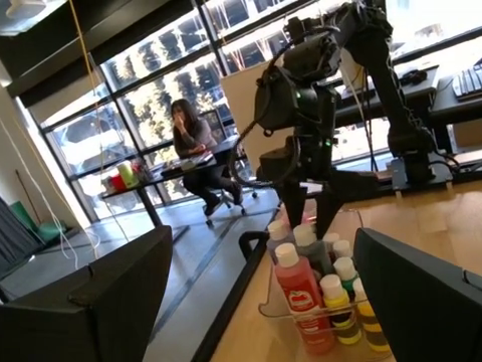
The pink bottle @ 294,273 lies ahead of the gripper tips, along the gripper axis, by 271 mm.
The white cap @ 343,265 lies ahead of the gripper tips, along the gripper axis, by 299 mm.
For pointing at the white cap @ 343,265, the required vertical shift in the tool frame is down.
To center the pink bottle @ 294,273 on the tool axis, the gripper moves 72 mm right and 204 mm down.
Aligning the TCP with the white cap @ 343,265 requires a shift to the right.
